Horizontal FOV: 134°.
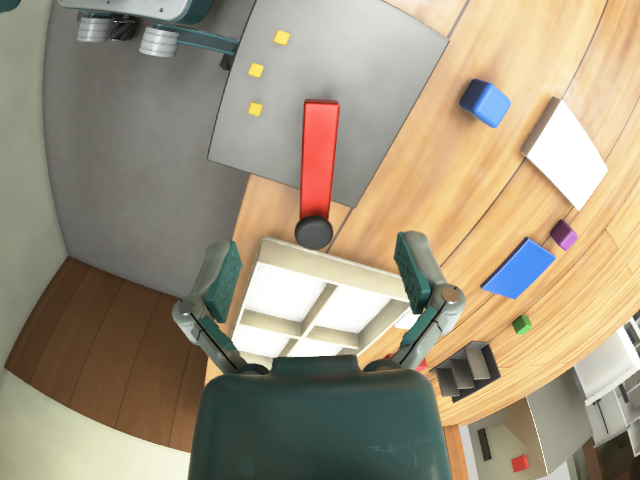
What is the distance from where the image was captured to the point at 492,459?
1143 mm

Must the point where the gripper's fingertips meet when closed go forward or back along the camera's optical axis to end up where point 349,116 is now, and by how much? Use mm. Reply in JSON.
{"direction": "forward", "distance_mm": 72}

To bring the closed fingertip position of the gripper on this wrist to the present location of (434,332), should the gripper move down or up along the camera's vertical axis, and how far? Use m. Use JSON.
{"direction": "down", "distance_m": 0.026}

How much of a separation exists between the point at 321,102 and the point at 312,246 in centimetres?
10.0

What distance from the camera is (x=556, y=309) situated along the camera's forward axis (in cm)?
41.9

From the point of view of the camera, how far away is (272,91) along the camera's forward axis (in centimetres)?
17.8

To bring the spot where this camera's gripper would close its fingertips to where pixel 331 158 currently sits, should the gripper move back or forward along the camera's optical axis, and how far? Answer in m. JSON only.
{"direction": "forward", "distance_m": 0.051}

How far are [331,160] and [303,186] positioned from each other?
27 mm

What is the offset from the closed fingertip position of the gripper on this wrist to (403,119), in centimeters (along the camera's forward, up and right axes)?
(7.2, 9.8, 6.7)

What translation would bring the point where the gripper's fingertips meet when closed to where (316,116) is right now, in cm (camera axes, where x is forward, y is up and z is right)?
(3.3, 7.8, -0.1)

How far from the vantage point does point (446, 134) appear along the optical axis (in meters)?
0.207

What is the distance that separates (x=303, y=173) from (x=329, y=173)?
0.017m

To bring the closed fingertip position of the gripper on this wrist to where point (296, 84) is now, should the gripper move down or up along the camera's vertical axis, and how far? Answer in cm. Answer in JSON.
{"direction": "up", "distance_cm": 11.6}

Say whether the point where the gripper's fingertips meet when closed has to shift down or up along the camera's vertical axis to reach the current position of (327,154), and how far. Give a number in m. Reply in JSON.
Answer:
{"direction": "up", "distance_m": 0.058}

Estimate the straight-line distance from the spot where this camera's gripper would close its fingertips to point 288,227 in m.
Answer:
0.152

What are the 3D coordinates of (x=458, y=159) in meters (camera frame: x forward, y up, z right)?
(0.221, 0.074, 0.127)

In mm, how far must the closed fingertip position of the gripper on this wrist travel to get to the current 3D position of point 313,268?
148

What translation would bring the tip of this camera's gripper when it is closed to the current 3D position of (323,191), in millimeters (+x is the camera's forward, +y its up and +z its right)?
(67, 37, 4)

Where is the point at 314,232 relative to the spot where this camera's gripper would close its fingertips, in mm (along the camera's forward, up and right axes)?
(69, 9, -2)

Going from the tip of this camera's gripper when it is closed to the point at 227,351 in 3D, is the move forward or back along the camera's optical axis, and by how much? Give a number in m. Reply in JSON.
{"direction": "back", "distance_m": 0.044}
